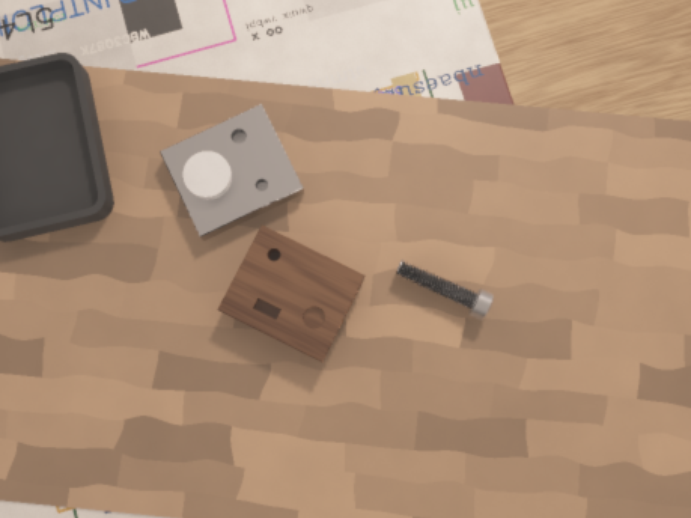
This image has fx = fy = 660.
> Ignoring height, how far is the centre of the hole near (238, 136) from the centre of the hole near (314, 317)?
10.8 centimeters.
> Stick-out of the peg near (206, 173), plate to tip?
0.6 centimeters.
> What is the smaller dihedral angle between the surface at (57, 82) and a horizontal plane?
0°.
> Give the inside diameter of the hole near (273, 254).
0.7 centimeters.
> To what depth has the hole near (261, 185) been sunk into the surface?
0.6 centimeters.
